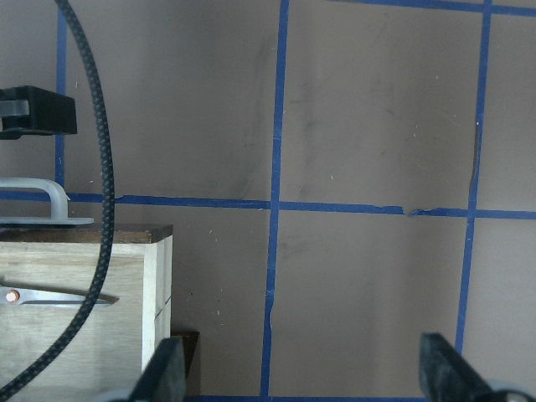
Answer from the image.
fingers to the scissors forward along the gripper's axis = 15.1 centimeters
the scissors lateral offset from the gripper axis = left: 22.5 centimeters
